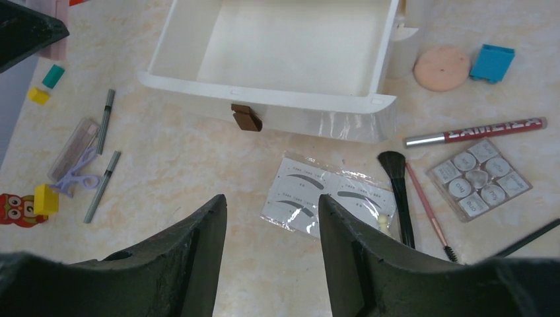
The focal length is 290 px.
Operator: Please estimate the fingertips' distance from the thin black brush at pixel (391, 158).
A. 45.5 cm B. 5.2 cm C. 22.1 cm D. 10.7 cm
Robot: C
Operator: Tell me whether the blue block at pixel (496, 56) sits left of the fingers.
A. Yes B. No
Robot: B
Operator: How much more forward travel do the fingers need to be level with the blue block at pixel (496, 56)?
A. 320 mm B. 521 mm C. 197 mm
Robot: C
